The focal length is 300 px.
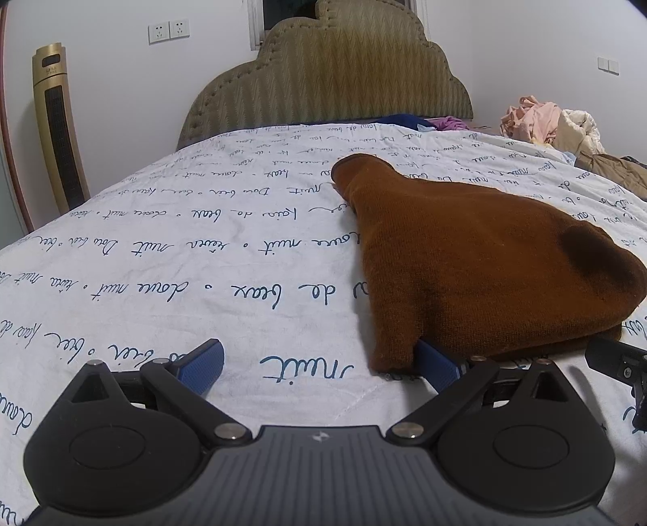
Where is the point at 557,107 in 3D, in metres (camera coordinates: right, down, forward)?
(1.001, -0.682, 0.841)

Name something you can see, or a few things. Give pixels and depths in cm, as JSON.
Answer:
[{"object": "white bedspread", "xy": [162, 262], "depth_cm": 24.1}, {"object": "padded headboard", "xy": [343, 81], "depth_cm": 132.7}]

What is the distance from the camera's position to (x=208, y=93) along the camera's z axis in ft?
3.386

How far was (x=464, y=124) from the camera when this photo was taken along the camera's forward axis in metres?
1.151

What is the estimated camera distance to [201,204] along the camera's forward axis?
1.114 ft

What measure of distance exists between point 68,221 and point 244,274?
0.297 meters

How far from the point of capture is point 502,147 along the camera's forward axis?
2.025ft

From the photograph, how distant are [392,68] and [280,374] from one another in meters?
1.830

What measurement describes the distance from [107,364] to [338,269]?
17.1cm

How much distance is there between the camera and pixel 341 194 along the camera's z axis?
1.118 ft

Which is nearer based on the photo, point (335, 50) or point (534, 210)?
point (534, 210)

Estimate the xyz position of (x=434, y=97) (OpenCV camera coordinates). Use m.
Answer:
(0.779, -1.162, 1.714)

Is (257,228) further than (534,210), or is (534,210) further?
(257,228)

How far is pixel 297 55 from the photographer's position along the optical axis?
1.142 m

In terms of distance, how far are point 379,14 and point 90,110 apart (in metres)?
1.528

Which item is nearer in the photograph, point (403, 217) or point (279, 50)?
point (403, 217)

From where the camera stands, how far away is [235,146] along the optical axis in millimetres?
588

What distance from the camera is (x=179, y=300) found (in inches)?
7.75
